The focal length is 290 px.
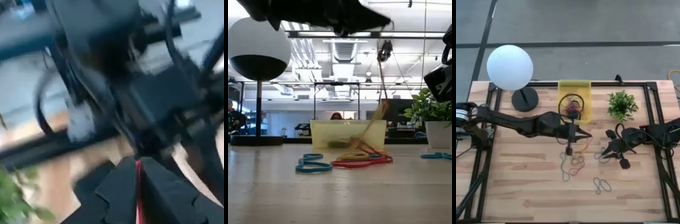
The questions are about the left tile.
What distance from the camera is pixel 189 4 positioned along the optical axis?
772 mm

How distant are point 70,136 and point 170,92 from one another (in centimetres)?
34.3

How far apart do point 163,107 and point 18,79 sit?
3280mm

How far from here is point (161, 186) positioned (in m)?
0.08

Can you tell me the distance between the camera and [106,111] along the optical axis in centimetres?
27.8

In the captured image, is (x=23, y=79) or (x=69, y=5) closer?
(x=69, y=5)

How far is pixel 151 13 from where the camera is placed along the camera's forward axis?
0.80 meters

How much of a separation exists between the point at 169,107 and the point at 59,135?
14.59 inches

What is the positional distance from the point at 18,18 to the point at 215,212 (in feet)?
3.55

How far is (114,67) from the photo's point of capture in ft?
0.84

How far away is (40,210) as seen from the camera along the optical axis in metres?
0.35

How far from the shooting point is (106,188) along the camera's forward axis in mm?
78

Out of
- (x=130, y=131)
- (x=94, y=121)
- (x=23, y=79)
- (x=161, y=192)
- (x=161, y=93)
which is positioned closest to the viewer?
(x=161, y=192)

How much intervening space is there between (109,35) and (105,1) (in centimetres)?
2.7

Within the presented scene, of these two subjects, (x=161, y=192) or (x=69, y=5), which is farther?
(x=69, y=5)

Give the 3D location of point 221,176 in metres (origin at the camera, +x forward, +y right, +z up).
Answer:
(0.237, 0.091, -0.053)

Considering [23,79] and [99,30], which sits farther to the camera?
[23,79]

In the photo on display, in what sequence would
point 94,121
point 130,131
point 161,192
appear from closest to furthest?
1. point 161,192
2. point 130,131
3. point 94,121

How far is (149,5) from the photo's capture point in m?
0.89

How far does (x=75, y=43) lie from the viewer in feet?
0.74

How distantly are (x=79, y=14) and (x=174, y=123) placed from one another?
109 mm

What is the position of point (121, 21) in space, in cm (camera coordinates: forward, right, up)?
(21.7, 0.7, 6.7)

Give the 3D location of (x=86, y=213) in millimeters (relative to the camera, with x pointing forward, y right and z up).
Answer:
(64, -6, -23)
